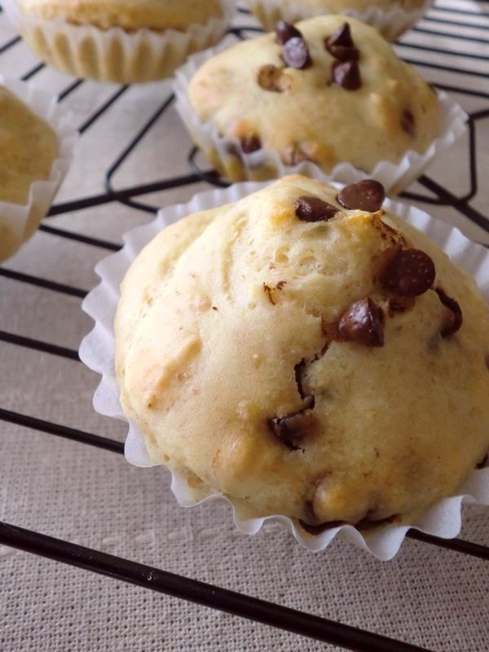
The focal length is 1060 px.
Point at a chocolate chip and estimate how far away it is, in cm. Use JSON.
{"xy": [410, 272], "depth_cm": 18.8}
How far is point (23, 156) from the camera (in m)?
0.23
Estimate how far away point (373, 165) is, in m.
0.25
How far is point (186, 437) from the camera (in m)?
0.19
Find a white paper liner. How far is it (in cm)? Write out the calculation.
Location: (275, 164)
Opposite edges: (185, 125), (432, 159)
Span in pixels = √((432 − 185)² + (159 − 125)²) = 249 px
Physical span ≈ 6.0 cm
Distance from the camera = focal length × physical span ÷ span in pixels = 1060 × 6.0 ÷ 249 = 25.5 cm
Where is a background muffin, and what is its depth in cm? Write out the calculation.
Location: (314, 104)
Opposite edges: (178, 94), (461, 119)
Span in pixels = √((461 − 178)² + (119 − 94)²) = 284 px
Physical span ≈ 6.8 cm
Distance from the camera = focal length × physical span ÷ span in pixels = 1060 × 6.8 ÷ 284 = 25.4 cm
